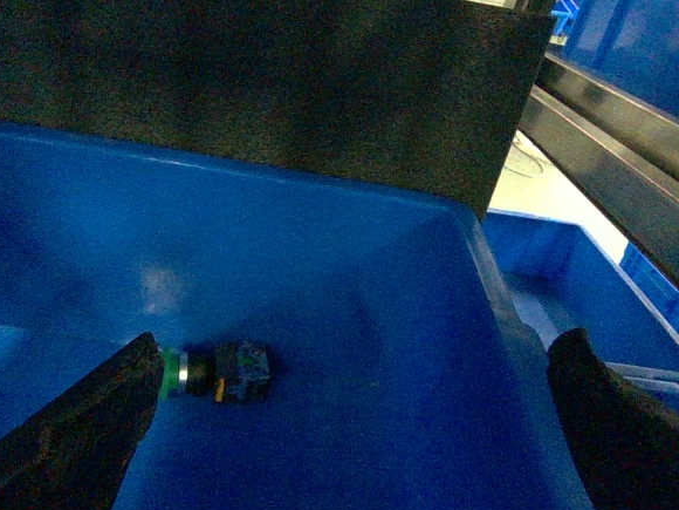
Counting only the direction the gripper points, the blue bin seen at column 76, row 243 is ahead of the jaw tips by 19.9 centimetres.
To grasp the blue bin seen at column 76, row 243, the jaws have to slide left.
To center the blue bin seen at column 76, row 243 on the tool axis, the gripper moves 17.3 centimetres left and 9.1 centimetres down.
